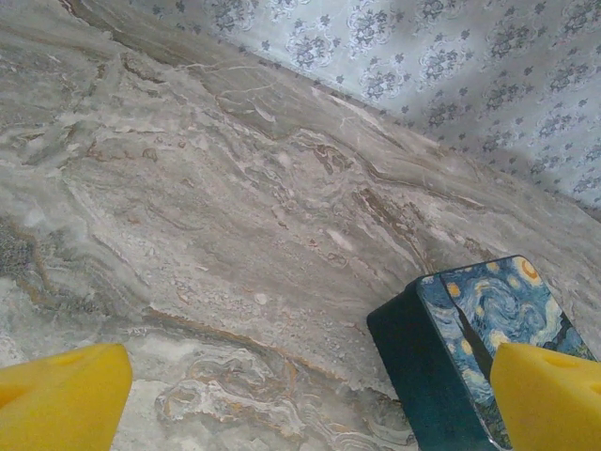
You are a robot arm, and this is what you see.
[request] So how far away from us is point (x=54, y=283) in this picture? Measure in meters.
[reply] 0.246 m.
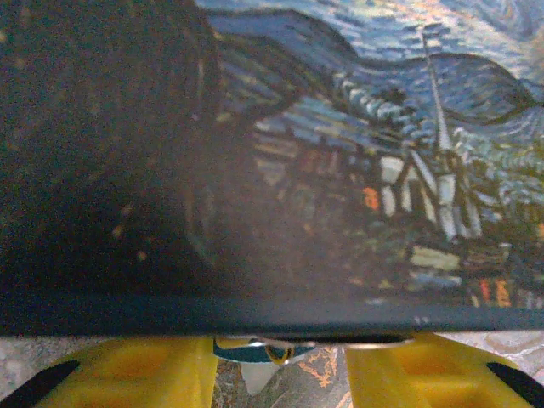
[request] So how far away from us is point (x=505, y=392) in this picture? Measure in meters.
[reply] 0.054 m.
